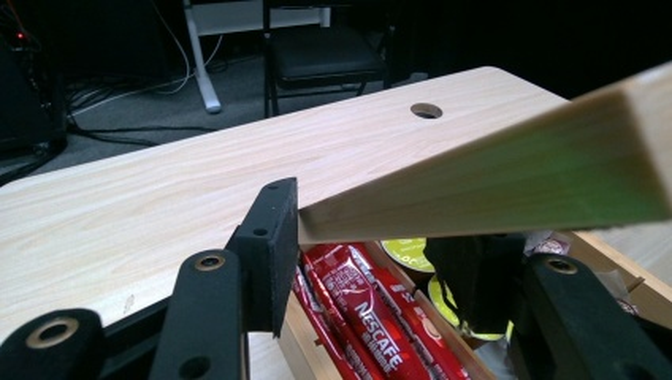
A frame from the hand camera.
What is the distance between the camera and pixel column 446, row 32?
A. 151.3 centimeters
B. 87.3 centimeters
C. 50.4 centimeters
A
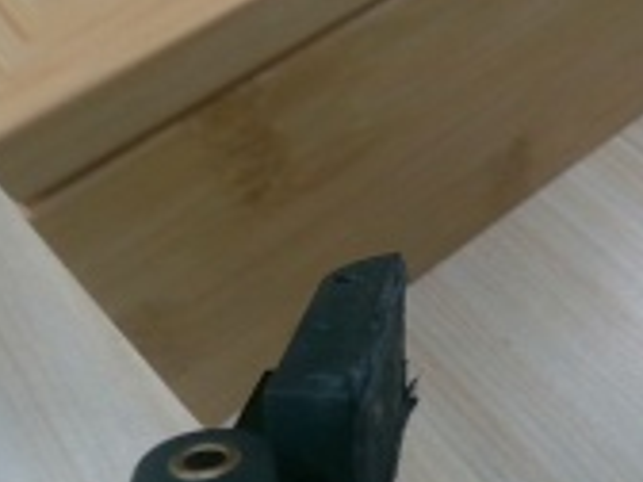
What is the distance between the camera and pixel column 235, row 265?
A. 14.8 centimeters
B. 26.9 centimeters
A
